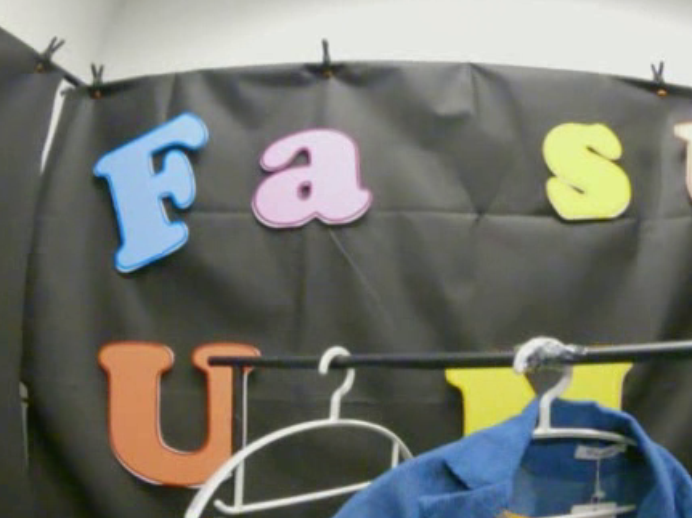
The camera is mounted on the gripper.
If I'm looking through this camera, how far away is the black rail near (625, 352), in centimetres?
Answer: 38 centimetres
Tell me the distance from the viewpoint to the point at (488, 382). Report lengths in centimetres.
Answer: 81 centimetres
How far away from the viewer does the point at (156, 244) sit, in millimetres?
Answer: 914 millimetres
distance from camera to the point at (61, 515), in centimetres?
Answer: 78 centimetres
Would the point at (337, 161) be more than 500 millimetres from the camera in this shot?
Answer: yep
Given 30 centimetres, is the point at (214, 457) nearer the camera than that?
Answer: nope
